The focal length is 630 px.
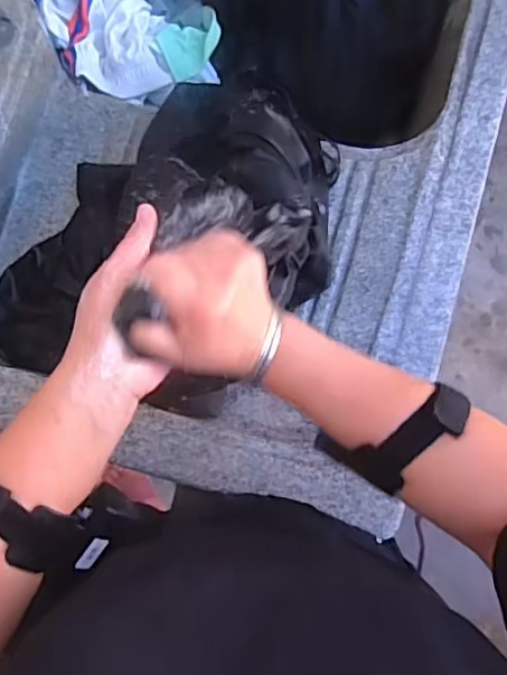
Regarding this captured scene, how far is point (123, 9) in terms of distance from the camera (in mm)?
649

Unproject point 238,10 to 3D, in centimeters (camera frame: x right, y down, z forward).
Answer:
(-1.6, -36.1, 66.8)

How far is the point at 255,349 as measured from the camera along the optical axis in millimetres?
411

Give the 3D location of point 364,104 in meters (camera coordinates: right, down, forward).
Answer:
(0.126, -0.267, 0.703)

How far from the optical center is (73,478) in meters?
0.374

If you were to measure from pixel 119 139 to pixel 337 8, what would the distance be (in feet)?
0.888

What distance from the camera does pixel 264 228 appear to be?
438 mm

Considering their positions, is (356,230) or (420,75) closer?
(356,230)

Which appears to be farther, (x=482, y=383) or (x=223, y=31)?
(x=482, y=383)

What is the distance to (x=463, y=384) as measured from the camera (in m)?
1.332

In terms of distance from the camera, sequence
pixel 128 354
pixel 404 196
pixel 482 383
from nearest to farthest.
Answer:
pixel 128 354 < pixel 404 196 < pixel 482 383

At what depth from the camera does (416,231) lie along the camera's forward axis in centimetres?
57.8

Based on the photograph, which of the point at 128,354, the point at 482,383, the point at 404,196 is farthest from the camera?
the point at 482,383

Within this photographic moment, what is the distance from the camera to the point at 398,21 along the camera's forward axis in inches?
26.44

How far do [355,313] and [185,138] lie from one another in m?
0.220

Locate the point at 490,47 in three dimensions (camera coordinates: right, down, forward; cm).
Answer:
(22.6, -27.7, 58.7)

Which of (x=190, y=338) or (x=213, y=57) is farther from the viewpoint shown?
(x=213, y=57)

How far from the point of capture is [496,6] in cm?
59.1

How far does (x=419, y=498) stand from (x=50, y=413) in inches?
9.00

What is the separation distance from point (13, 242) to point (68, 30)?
0.782 feet

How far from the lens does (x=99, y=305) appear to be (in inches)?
14.84

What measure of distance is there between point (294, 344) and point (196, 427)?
161 mm

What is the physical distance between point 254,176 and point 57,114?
0.897 feet
